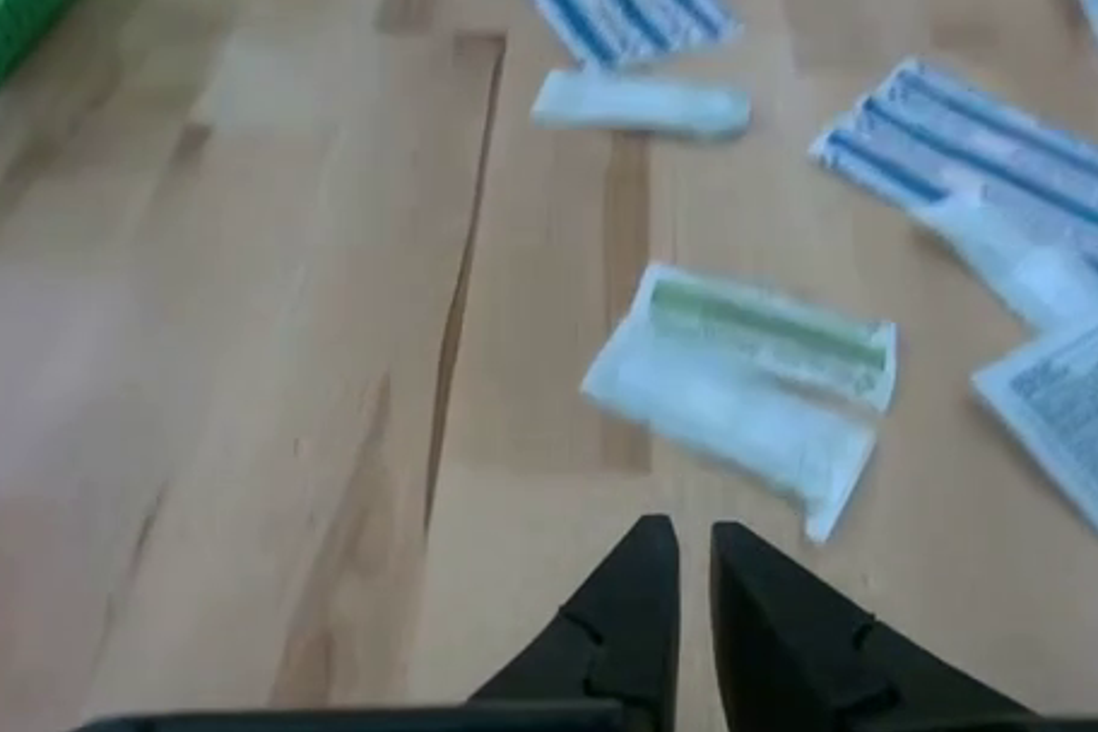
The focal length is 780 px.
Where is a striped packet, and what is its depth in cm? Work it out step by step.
Position in the image: (629, 20)
Opposite edges: (550, 22), (738, 22)
Span in the image = 738 - 550 = 188 px
Physical span: about 5.9 cm
Depth = focal length * physical span / span in the image = 780 * 5.9 / 188 = 24.5 cm
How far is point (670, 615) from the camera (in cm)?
7.6
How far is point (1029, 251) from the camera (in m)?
0.188
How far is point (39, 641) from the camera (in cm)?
14.0
